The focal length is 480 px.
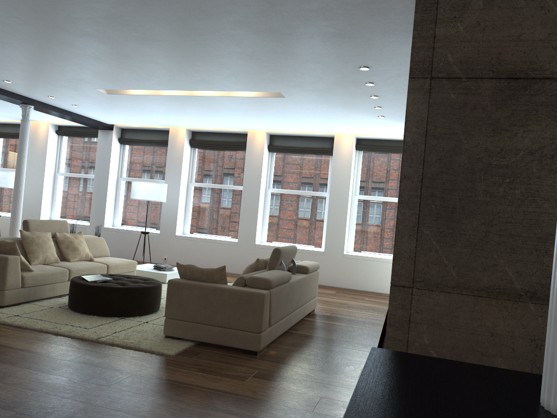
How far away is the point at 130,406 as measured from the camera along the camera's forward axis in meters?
3.09

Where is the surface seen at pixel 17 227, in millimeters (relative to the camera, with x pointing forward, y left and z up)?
(8806, 4761, -333)

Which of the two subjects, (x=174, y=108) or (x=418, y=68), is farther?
(x=174, y=108)

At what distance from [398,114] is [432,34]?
5121mm

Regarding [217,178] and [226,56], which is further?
[217,178]

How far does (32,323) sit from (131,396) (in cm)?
210

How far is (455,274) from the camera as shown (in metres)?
2.25

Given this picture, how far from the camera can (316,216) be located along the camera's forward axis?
32.7ft

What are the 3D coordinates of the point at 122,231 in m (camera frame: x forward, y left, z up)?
(10.88, 3.53, -0.51)

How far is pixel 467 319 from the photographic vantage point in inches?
87.6

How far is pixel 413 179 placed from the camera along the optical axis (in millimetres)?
2317

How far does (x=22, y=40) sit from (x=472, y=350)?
5559 mm

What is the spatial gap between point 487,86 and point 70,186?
1122 cm

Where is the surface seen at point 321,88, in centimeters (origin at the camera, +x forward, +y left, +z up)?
(628, -56, 156)

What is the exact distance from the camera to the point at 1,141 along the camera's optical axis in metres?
12.4

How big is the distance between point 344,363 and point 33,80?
243 inches

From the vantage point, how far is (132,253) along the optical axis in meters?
10.8

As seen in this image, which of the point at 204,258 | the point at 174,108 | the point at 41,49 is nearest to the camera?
the point at 41,49

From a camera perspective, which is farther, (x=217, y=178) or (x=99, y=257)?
(x=217, y=178)

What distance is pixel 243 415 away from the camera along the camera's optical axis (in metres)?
3.13

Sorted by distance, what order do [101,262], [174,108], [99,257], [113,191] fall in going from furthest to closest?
1. [113,191]
2. [174,108]
3. [99,257]
4. [101,262]

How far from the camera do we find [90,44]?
535cm

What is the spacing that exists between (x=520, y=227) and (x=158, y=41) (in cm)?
411
